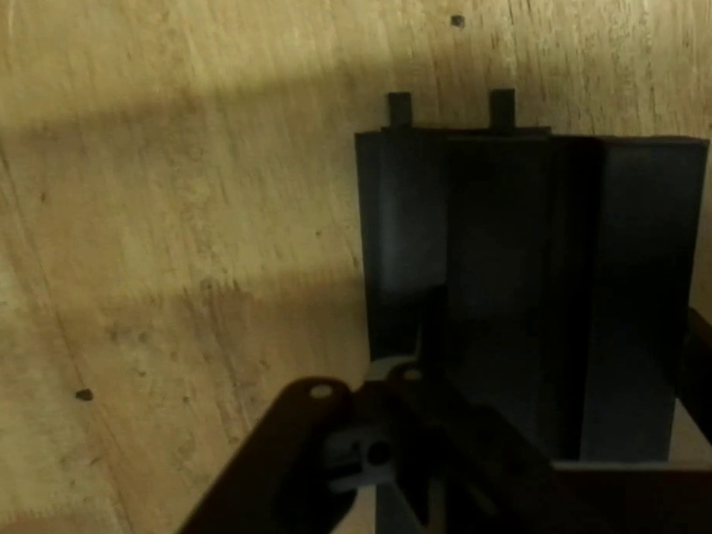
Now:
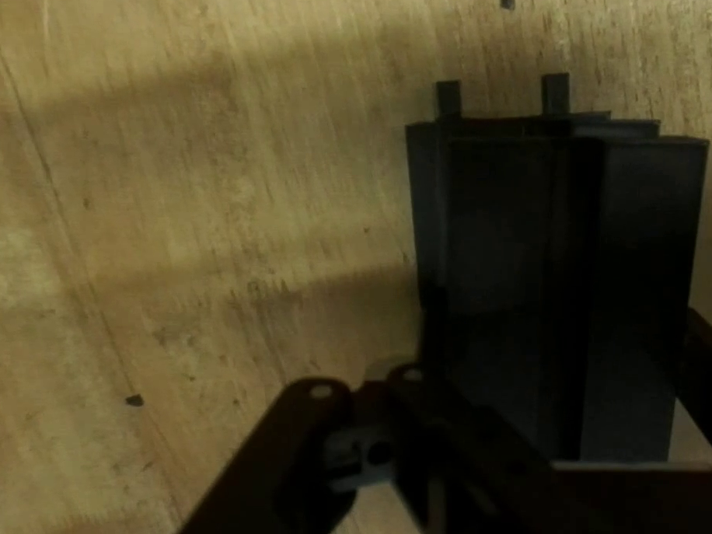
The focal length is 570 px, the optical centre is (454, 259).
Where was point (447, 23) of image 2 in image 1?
[400, 38]
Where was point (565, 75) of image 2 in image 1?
[511, 91]
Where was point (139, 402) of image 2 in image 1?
[89, 396]
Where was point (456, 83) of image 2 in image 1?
[408, 95]
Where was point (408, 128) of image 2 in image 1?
[359, 136]
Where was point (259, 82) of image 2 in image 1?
[217, 86]
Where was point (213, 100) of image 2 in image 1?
[172, 102]
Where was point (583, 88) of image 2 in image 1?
[528, 104]
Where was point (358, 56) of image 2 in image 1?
[314, 65]
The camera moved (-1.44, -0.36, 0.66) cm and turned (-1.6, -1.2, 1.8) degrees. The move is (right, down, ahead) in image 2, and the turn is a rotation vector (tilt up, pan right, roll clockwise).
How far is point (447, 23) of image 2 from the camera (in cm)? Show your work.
In image 1: (400, 38)
Lens distortion: small
Corrected for the turn = (400, 38) rotated by (1.6, 1.2, -1.8) degrees = (404, 22)
Disparity in x = 404 - 447 = -43 px
Pixels from centre = 404 - 454 = -50 px
Depth = (focal length × move right - pixels from centre × move ahead) / disparity = (570 × (-1.44) - (-50) × 0.66) / (-43) = (-820.8 - (-33)) / (-43) = -787.8 / (-43) = 18.3 cm
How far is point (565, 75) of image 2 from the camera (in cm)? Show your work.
In image 1: (511, 91)
Lens distortion: small
Corrected for the turn = (511, 91) rotated by (1.6, 1.2, -1.8) degrees = (518, 71)
Disparity in x = 518 - 565 = -47 px
Pixels from centre = 518 - 454 = 64 px
Depth = (focal length × move right - pixels from centre × move ahead) / disparity = (570 × (-1.44) - 64 × 0.66) / (-47) = (-820.8 - 42.24) / (-47) = -863.04 / (-47) = 18.4 cm
